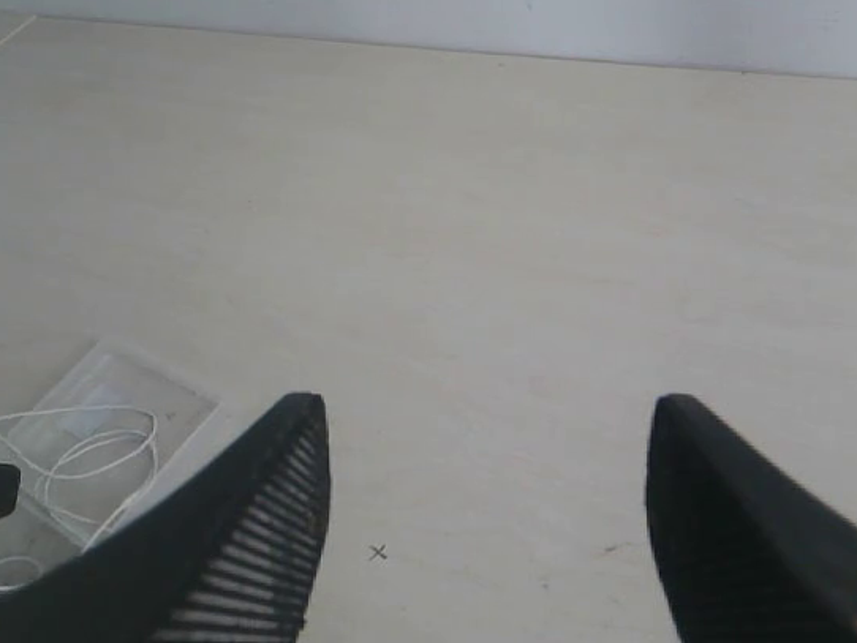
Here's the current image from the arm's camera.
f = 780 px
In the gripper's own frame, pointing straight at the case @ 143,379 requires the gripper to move down.
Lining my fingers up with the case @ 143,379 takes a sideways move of 20.8cm to the left.
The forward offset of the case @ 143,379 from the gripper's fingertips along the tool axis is 32.5cm.
